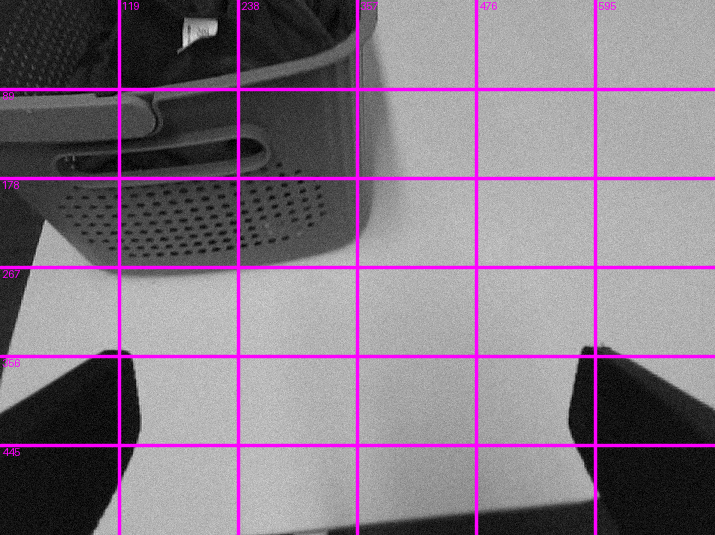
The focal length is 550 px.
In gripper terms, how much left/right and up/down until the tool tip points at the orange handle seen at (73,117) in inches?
5.3 in left, 1.3 in up.
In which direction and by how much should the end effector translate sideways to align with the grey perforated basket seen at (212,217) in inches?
3.6 in left.
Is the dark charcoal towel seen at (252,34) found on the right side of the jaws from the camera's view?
No.
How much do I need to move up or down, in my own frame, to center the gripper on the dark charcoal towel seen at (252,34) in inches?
2.8 in up.
